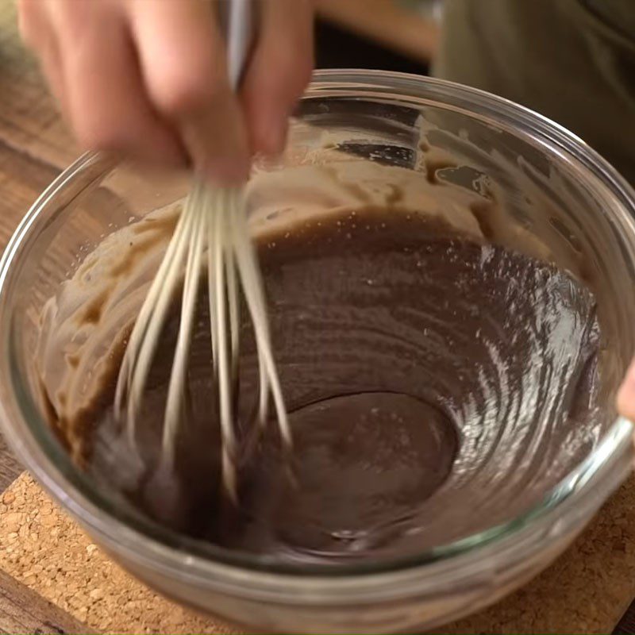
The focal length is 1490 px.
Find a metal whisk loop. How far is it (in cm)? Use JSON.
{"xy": [225, 321], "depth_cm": 53.0}
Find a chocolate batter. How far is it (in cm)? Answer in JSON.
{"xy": [369, 397], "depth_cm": 54.5}
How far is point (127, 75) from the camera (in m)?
0.430
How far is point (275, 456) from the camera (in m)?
0.516
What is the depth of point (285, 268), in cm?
58.8
